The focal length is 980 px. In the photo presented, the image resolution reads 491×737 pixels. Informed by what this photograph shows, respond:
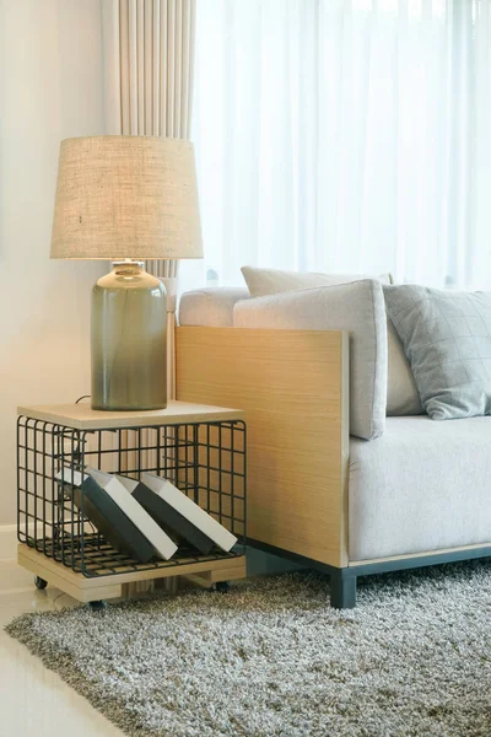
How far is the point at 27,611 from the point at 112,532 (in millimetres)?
277

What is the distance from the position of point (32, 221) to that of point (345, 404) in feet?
4.32

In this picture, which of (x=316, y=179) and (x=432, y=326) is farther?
(x=316, y=179)

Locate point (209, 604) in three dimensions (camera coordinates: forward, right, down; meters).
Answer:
(2.36, -0.09, 0.57)

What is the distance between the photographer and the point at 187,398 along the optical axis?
9.95ft

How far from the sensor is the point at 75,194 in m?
2.52

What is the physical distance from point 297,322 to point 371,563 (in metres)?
0.64

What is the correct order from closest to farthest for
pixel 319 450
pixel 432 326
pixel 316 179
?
pixel 319 450 < pixel 432 326 < pixel 316 179

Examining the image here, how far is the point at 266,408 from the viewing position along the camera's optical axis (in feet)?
8.55

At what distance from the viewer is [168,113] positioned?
316 centimetres

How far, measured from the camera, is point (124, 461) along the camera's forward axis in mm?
3186

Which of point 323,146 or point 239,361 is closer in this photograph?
point 239,361

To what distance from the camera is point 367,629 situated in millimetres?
2164

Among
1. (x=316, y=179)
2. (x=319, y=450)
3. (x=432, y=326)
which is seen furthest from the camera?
(x=316, y=179)

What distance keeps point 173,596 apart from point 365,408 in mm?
676

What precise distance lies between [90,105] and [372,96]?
117 centimetres

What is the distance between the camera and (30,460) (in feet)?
10.3

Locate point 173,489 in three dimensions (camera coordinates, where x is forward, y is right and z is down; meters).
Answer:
(2.48, -0.18, 0.31)

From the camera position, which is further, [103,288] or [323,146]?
[323,146]

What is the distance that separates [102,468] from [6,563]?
1.55ft

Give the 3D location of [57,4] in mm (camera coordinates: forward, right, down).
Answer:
(3096, -597, -1154)

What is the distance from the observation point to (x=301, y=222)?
359cm

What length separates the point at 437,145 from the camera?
3932 mm
